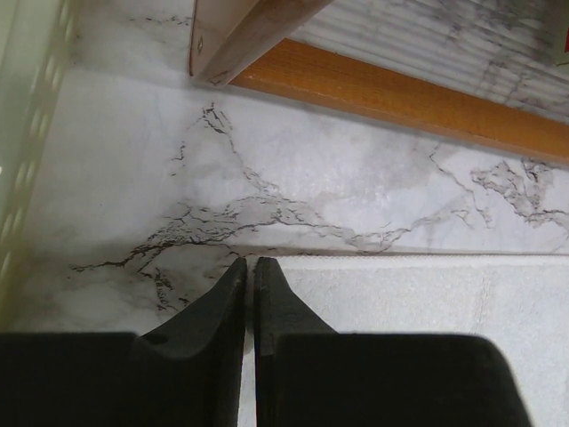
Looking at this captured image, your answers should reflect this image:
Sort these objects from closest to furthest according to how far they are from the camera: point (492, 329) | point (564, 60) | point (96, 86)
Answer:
point (96, 86), point (564, 60), point (492, 329)

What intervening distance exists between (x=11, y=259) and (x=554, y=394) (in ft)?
1.122

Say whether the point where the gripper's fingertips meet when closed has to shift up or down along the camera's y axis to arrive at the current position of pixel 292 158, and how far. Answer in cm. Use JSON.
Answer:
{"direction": "up", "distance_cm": 4.5}

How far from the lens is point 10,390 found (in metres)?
0.030

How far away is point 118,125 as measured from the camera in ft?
0.473

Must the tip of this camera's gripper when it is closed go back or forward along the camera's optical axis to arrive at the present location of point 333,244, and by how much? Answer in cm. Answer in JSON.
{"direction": "forward", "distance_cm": 4.0}

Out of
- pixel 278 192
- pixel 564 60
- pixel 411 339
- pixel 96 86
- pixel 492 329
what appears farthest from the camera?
pixel 492 329

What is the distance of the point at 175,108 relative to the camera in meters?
0.152

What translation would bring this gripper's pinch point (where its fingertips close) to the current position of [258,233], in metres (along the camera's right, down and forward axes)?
(0.000, -0.011, 0.024)

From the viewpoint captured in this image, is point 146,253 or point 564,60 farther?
point 564,60

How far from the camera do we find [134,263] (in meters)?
0.152

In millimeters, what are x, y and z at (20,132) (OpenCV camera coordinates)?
(-83, -25, 117)

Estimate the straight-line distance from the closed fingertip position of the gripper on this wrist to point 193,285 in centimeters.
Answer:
3.2

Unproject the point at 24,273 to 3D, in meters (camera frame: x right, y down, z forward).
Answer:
(-0.096, 0.022, 0.137)

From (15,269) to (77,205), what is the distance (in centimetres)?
3.2

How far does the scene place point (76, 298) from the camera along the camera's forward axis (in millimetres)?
145

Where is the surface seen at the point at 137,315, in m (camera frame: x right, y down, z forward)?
(-0.060, 0.042, 0.155)

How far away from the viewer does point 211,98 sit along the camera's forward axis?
157 mm

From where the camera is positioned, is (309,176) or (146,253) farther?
(309,176)

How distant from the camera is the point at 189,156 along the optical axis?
0.156 meters

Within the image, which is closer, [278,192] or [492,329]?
[278,192]

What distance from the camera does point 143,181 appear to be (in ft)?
0.492

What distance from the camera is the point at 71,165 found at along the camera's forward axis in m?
0.139

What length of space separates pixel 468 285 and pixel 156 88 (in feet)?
0.652

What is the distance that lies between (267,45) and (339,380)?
0.079 m

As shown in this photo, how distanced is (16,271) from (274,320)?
108 millimetres

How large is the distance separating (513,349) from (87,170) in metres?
0.270
